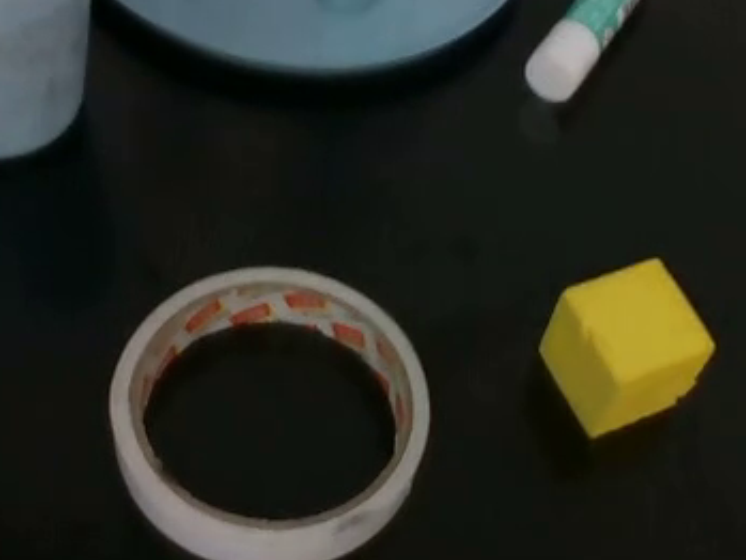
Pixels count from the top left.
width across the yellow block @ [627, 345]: 51 millimeters
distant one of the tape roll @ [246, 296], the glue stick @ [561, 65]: the glue stick
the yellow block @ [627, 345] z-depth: 419 millimeters
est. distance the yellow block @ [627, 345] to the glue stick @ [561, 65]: 153 millimeters
